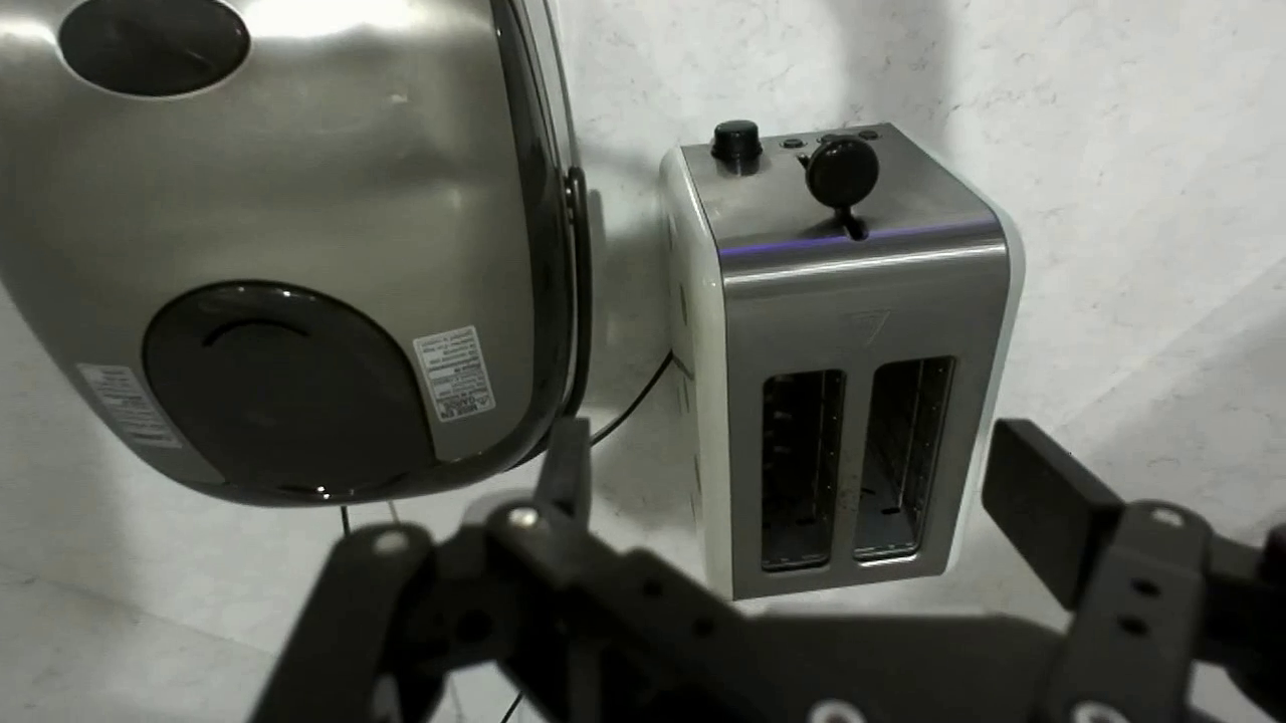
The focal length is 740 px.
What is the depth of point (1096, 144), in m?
0.494
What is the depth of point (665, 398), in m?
0.577
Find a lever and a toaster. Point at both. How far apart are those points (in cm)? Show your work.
Lever: pixel (841, 174), depth ≈ 32.7 cm
Toaster: pixel (853, 312), depth ≈ 33.1 cm
Difference across the image ≈ 6.2 cm
Depth difference = 33.1 − 32.7 = 0.4 cm
Straight-line distance = √(difference across the image² + depth difference²) = √(6.2² + 0.4²) = 6.2 cm
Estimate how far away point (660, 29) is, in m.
0.431
